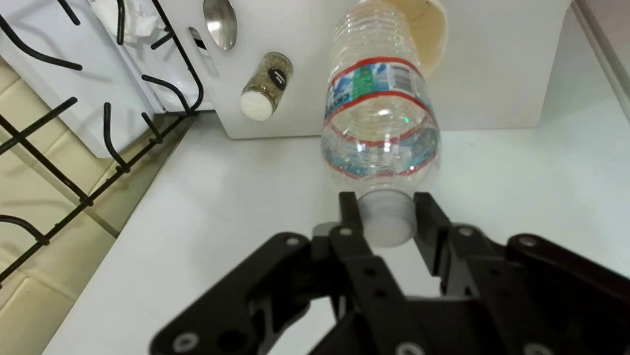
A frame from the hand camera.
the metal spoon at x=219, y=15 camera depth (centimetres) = 41.9
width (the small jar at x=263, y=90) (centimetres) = 4.0
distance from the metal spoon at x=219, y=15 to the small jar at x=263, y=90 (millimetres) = 106
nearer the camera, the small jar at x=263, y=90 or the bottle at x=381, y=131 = bottle
